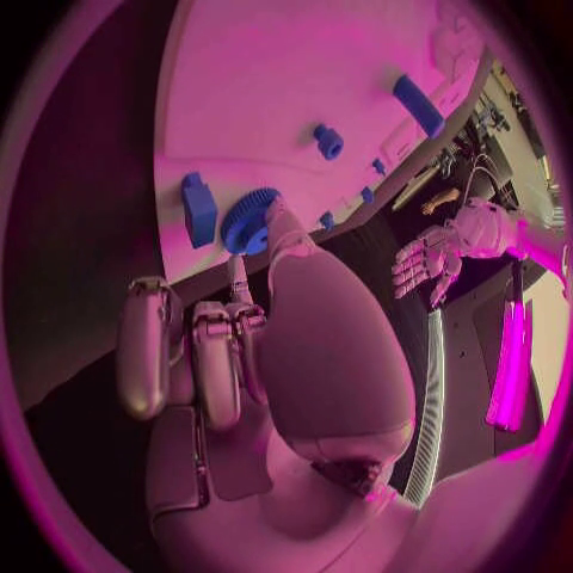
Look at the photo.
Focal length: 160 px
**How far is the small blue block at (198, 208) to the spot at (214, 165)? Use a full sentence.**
The 3D distance between the small blue block at (198, 208) and the spot at (214, 165) comes to 1.0 in.

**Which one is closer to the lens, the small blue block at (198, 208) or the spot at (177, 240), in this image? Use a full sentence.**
In the depth comparison of the small blue block at (198, 208) and the spot at (177, 240), the closer one is the small blue block at (198, 208).

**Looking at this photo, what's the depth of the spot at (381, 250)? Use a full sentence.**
From the lens, the spot at (381, 250) is about 62.3 in away.

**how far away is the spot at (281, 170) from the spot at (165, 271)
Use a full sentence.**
distance from the spot at (165, 271) to the spot at (281, 170) is roughly 4.6 in

